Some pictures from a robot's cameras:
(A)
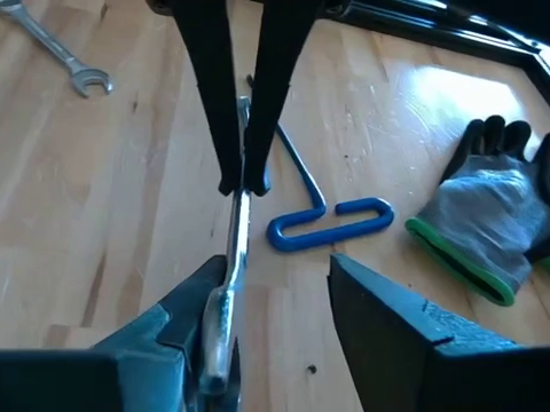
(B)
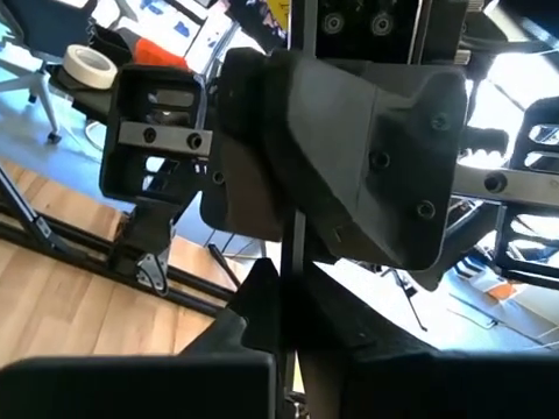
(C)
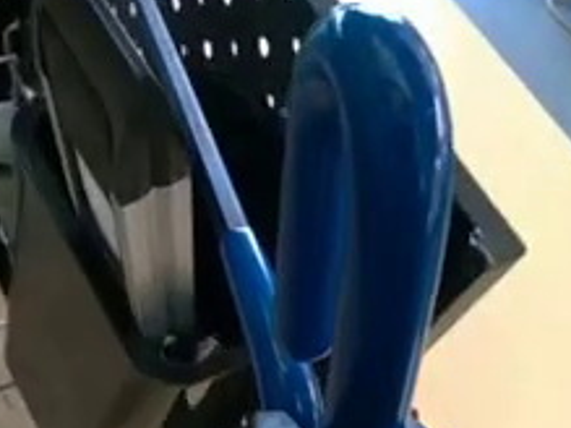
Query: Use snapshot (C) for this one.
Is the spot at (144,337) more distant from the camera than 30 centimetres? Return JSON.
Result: {"value": false}
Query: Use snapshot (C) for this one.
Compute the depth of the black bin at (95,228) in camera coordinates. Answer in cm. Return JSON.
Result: {"value_cm": 22.1}
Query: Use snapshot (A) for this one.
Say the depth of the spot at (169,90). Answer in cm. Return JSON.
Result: {"value_cm": 30.7}
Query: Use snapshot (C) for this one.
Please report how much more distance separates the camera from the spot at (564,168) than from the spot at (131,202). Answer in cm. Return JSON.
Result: {"value_cm": 101.3}
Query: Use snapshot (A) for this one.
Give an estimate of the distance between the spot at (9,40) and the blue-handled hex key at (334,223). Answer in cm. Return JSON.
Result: {"value_cm": 30.0}
